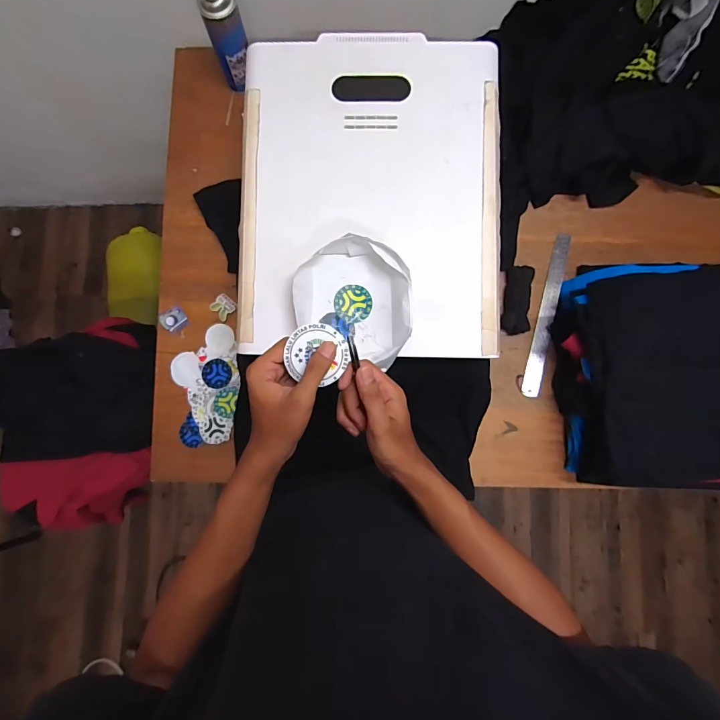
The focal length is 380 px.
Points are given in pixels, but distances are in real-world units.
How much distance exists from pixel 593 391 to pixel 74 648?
74.46 inches

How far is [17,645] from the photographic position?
1370 mm

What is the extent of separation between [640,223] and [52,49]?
2.025 m

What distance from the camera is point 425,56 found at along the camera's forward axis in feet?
1.925

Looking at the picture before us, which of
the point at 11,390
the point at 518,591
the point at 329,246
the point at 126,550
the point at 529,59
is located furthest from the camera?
the point at 126,550

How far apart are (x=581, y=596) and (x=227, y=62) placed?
1.997 m

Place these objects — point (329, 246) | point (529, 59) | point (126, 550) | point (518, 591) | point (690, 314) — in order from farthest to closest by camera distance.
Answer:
point (126, 550), point (690, 314), point (529, 59), point (329, 246), point (518, 591)

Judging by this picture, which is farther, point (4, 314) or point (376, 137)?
point (4, 314)

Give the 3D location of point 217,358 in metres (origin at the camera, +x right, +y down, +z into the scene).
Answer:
(-0.275, -0.004, 0.707)

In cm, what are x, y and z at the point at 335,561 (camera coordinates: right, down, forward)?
(-2.9, 22.2, 42.1)

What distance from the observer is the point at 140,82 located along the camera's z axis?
1.593m

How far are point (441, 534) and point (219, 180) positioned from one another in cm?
75.4

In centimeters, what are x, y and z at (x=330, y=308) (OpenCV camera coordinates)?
(-4.7, -8.0, 56.8)

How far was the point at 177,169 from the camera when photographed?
0.735 meters

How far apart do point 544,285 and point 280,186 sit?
0.527 m

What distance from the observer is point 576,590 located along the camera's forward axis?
150.8 cm

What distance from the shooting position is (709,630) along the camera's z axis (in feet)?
4.974

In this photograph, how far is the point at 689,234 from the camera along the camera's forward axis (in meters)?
0.764

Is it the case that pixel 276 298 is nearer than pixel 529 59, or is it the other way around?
pixel 276 298

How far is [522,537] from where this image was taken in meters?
1.499

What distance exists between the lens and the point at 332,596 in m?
0.407

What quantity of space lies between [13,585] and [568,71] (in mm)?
2263

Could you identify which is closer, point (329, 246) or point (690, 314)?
point (329, 246)
